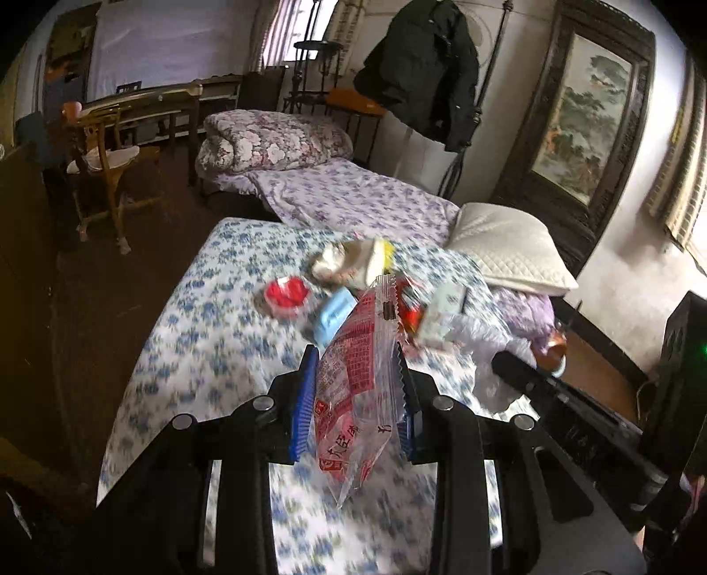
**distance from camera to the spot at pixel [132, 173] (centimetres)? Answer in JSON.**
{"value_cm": 119.7}

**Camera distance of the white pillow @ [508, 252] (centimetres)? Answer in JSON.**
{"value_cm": 64.0}

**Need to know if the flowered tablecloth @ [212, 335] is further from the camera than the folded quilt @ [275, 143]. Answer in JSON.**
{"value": false}

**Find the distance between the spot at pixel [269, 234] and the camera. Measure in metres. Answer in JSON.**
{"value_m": 0.429}

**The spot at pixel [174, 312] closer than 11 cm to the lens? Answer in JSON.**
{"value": false}

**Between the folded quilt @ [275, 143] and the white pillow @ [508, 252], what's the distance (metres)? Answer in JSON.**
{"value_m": 1.092}

